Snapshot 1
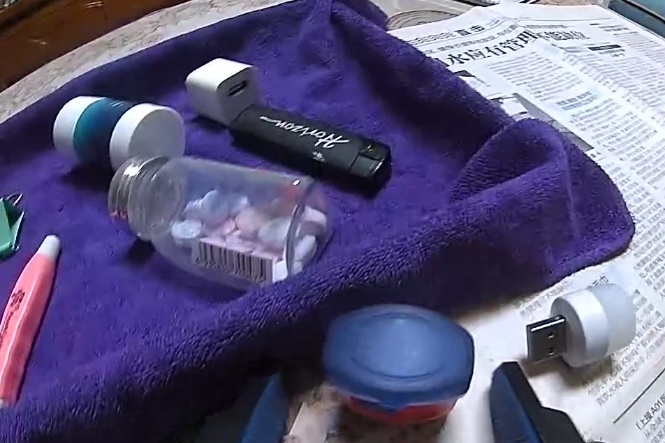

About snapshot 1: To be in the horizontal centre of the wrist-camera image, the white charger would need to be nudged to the right.
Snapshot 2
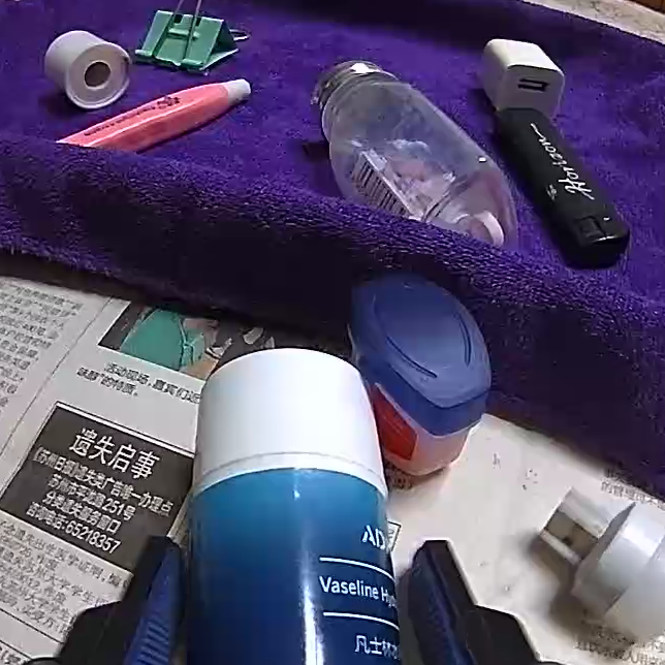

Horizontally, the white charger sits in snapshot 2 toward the right.
